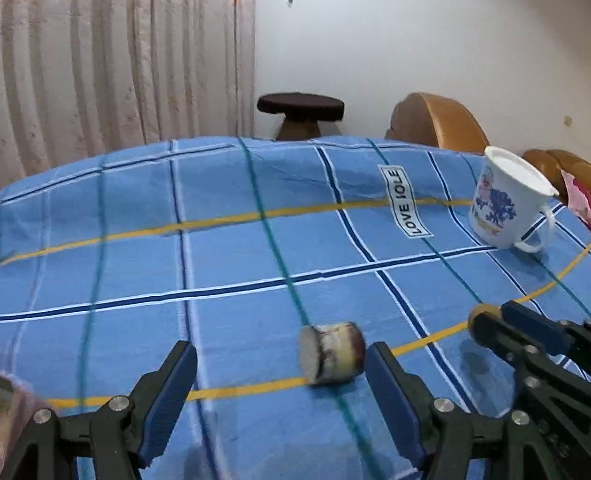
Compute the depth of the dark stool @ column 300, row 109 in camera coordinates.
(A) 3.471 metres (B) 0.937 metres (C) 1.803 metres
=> (C) 1.803 metres
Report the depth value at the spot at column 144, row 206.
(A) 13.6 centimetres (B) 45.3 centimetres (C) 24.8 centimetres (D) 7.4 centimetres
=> (C) 24.8 centimetres
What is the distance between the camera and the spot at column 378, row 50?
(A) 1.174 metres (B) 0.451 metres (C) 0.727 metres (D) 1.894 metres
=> (D) 1.894 metres
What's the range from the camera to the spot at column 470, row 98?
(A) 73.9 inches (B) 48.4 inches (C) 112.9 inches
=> (A) 73.9 inches
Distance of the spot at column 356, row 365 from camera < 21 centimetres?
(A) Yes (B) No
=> (A) Yes
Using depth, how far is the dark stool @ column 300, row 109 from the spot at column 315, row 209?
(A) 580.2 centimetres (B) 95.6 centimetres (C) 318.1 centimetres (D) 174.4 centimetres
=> (D) 174.4 centimetres
